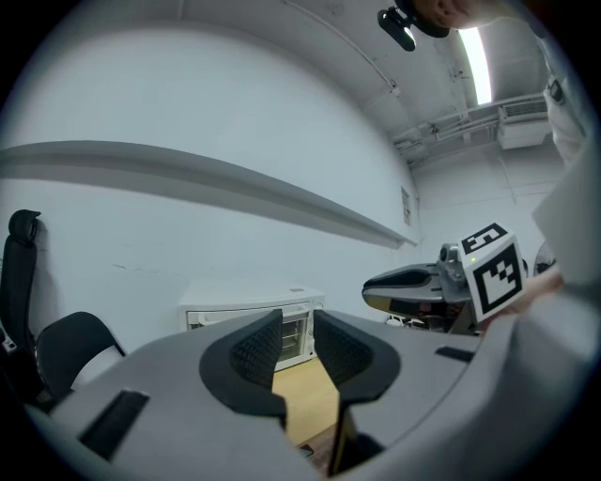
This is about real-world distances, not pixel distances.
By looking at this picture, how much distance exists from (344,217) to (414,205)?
6.861 feet

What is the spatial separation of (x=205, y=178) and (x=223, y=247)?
14.62 inches

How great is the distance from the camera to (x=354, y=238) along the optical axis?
1.262 meters

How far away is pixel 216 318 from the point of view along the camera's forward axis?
280mm

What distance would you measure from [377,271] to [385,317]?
30.01 inches

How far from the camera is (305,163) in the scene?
0.777m

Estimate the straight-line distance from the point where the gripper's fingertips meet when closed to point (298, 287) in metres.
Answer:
0.438

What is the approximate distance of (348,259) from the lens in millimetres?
1199

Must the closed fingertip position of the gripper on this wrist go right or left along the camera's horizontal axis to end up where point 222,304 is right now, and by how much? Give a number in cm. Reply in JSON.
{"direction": "left", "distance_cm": 19.2}

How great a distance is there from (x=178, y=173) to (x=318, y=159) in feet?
2.651

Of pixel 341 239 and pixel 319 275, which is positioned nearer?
pixel 319 275

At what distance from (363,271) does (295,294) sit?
111.2cm

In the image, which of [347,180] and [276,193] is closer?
[276,193]

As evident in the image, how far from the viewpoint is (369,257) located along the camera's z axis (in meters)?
1.400

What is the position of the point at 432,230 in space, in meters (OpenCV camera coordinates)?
(2.448, -0.168, 2.061)

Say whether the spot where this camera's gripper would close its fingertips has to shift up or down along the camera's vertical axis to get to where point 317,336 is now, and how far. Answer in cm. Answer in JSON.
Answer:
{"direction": "down", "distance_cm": 2.5}

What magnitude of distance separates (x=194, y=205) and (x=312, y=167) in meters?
0.681

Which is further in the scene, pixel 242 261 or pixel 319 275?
pixel 319 275

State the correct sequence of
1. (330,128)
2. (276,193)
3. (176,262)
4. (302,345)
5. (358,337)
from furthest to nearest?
(330,128) → (276,193) → (176,262) → (302,345) → (358,337)

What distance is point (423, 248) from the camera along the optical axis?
2178 mm

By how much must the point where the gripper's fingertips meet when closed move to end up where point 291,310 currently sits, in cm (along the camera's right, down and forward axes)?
(-3.3, 15.8, 28.7)

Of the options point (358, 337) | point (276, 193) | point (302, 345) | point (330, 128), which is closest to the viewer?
point (358, 337)

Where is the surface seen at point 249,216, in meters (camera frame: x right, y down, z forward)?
(-0.278, -0.127, 0.748)

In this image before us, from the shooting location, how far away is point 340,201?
92.5cm

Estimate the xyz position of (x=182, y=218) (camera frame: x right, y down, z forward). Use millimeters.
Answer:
(-558, -101, 559)

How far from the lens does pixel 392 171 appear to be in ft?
5.458

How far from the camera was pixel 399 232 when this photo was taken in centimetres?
157.4
